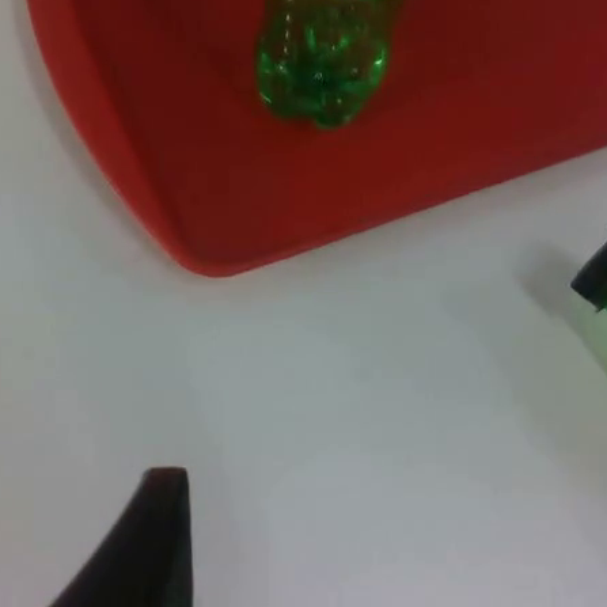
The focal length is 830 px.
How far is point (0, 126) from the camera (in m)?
0.419
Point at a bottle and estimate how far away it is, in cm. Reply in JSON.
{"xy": [333, 6], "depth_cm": 33.6}
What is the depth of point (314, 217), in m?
0.397
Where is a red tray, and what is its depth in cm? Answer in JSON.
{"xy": [516, 71], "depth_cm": 43.3}
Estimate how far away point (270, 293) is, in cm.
38.9
